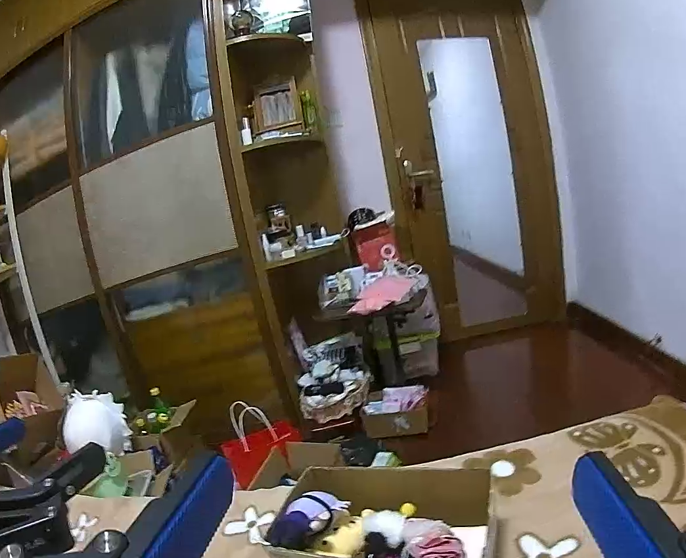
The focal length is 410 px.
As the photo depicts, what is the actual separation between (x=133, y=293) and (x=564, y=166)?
2.218 meters

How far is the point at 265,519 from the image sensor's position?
54.8cm

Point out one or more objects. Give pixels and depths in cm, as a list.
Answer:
- black-and-white plush (382, 529): 38.3 cm
- yellow plush (343, 539): 39.3 cm
- purple plush (303, 516): 38.6 cm
- white plush (90, 420): 99.0 cm
- red bag (257, 450): 102.8 cm

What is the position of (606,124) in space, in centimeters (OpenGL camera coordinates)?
(114.1, 75.3, -145.8)

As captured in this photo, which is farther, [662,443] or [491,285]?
[491,285]

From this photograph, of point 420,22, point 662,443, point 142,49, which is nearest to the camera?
point 662,443

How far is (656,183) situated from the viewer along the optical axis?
47.88 inches

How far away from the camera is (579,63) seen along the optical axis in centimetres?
153.4

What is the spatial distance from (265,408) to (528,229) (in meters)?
1.611

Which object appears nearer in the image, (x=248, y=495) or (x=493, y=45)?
(x=248, y=495)

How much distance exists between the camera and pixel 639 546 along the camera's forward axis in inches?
2.10

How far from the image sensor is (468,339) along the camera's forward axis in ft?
7.099

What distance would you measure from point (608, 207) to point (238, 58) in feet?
5.718

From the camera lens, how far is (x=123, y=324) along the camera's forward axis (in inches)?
62.15

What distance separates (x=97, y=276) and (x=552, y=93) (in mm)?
2380

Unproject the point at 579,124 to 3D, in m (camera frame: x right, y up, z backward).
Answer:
(1.136, 0.826, -1.681)

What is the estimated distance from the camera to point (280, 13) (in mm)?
1466

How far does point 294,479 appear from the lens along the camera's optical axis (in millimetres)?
1046
